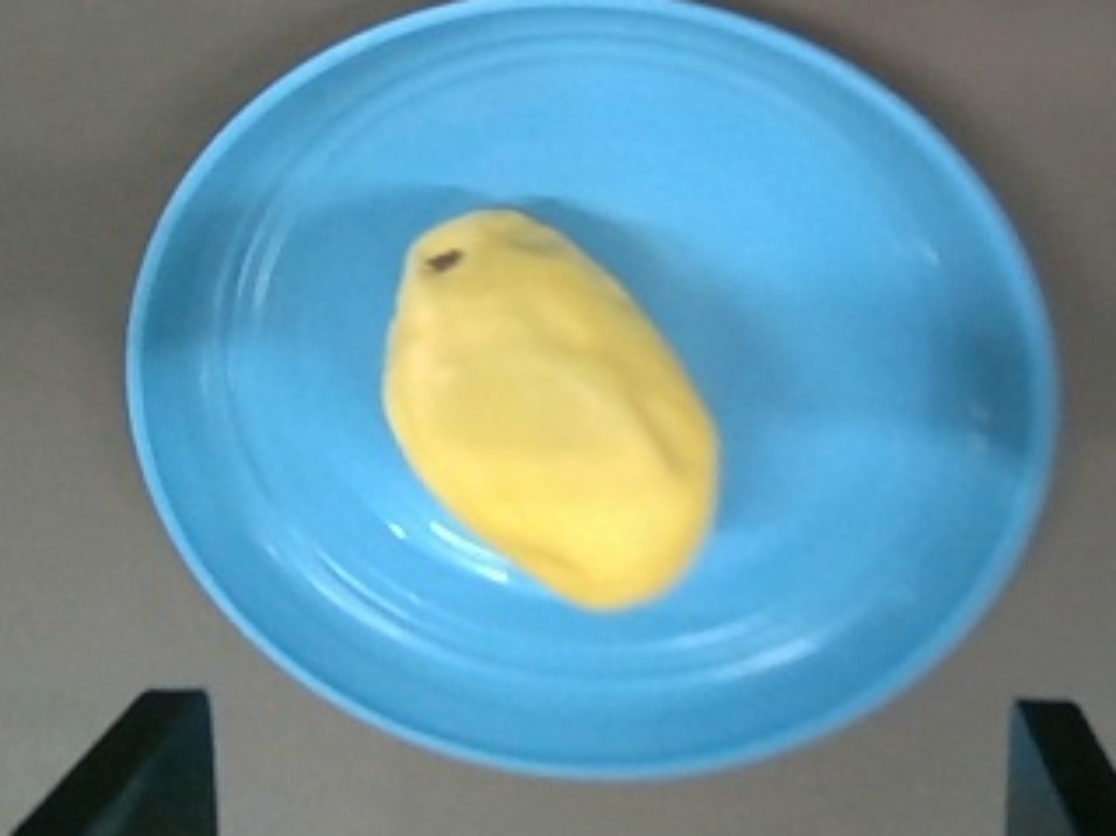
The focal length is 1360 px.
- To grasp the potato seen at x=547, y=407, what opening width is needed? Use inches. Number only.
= 2.0
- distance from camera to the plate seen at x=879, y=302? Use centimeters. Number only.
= 28.7
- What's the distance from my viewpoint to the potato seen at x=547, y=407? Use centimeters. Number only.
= 25.0
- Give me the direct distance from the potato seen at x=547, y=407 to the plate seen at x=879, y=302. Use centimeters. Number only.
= 7.7
